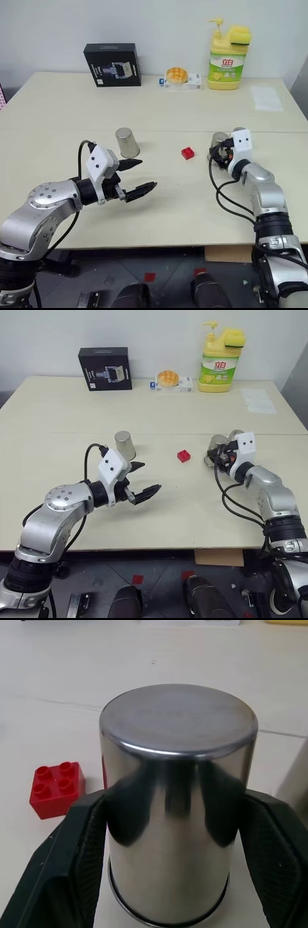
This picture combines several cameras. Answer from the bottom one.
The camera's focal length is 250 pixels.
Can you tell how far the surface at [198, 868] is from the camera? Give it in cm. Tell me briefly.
The surface at [198, 868] appears at a camera distance of 8.8 centimetres.
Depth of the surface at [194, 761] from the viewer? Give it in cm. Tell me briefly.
The surface at [194, 761] is at a depth of 6.7 centimetres.
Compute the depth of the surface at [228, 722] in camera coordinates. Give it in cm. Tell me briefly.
The range from the camera to the surface at [228, 722] is 7.9 centimetres.
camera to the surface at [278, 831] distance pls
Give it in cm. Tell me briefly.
The surface at [278, 831] lies at roughly 6.8 centimetres from the camera.
